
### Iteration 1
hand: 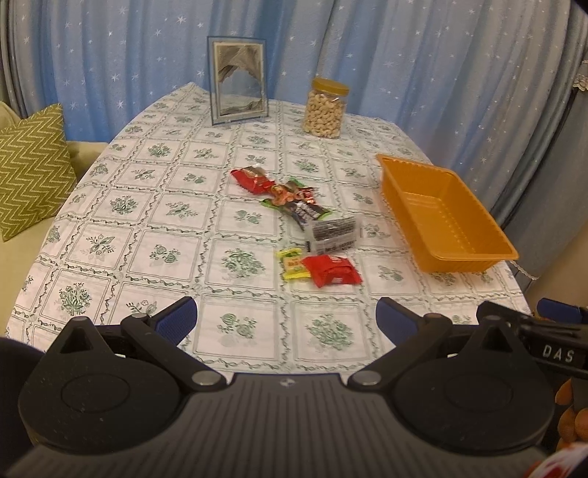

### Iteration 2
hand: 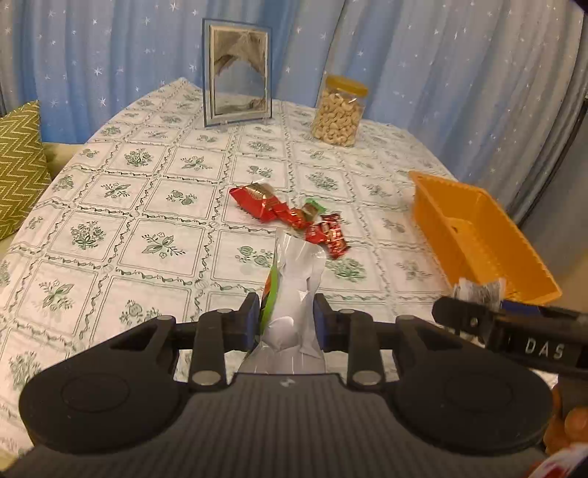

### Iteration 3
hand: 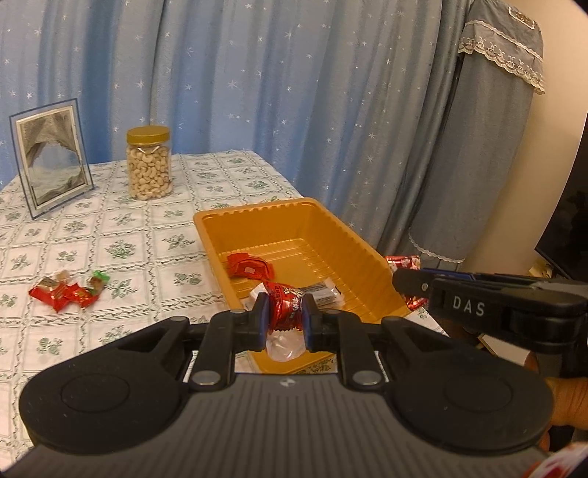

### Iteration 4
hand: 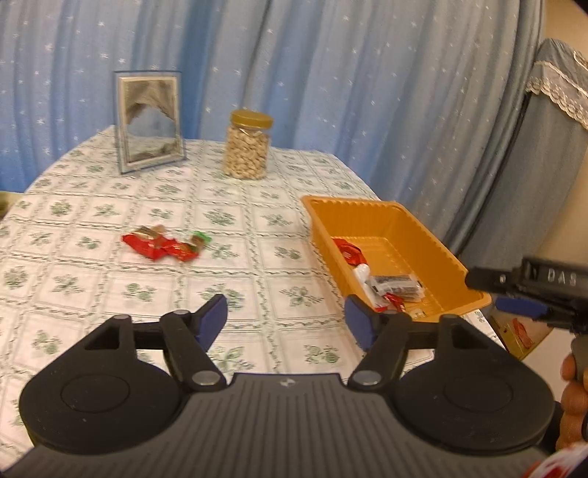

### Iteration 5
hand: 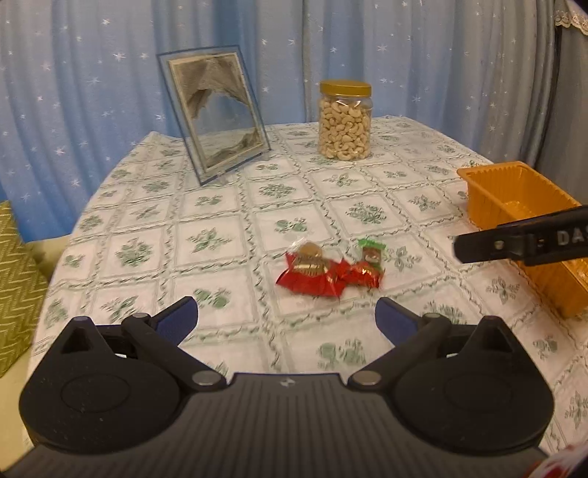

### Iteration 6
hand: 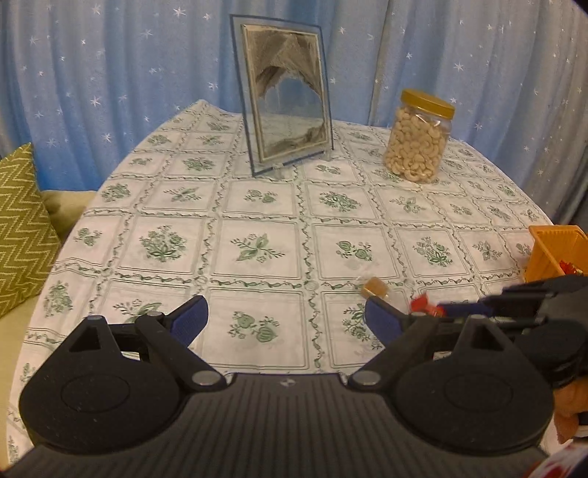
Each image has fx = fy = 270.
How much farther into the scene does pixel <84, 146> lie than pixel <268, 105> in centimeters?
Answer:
32.2 cm
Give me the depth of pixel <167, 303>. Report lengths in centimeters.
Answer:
21.4 cm
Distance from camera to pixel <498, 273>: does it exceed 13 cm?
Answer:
yes
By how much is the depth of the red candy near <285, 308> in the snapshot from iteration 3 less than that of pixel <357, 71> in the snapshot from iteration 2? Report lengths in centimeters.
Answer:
62.3 cm
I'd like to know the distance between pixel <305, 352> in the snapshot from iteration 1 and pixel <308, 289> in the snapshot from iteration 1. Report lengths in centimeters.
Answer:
8.2 cm
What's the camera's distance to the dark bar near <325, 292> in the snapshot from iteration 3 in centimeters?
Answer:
34.7 cm
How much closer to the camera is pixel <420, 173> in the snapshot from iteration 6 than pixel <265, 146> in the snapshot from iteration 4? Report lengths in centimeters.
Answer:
17.5 cm
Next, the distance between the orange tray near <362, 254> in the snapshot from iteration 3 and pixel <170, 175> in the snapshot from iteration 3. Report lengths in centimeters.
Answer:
42.1 cm
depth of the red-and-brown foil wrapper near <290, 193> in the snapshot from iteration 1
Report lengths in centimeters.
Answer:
41.2 cm
